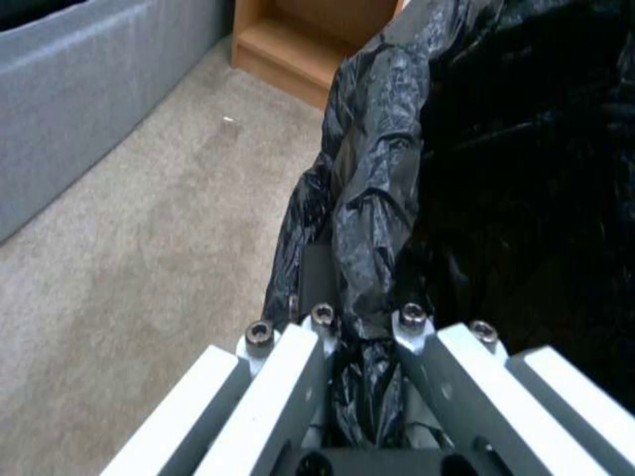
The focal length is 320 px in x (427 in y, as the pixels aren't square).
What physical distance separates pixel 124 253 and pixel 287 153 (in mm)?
383

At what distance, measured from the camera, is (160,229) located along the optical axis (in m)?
0.537

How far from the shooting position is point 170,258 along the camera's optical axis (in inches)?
20.22

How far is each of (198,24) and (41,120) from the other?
44.7 centimetres

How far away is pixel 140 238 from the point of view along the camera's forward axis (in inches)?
20.33

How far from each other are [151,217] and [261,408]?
55.0cm

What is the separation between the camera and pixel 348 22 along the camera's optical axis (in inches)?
41.25

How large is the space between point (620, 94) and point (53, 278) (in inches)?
23.58

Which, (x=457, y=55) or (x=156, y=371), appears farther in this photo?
(x=156, y=371)

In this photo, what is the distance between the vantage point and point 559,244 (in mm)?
213

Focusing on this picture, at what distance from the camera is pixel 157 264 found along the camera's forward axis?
50.1cm

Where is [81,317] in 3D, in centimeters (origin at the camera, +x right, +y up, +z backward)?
(-31.3, -8.1, -42.6)

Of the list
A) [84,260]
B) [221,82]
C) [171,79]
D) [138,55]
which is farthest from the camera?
[221,82]

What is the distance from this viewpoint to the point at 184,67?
0.773 metres

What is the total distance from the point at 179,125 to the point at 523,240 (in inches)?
26.39

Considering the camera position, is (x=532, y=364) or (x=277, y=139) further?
(x=277, y=139)

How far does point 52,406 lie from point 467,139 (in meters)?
0.468

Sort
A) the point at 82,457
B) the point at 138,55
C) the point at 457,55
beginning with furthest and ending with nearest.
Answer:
the point at 138,55
the point at 82,457
the point at 457,55

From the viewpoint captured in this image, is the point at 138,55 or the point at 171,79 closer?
the point at 138,55

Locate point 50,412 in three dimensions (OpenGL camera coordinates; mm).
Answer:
(-301, -149, -361)

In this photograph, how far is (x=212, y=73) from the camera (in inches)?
33.20

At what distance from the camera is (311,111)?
0.889 m

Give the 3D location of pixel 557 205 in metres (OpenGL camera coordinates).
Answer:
(0.156, 0.015, -0.207)
